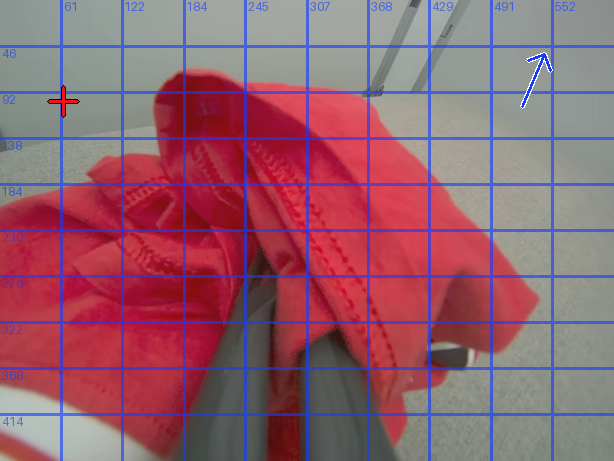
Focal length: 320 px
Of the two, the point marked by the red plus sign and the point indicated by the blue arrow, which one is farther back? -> point indicated by the blue arrow
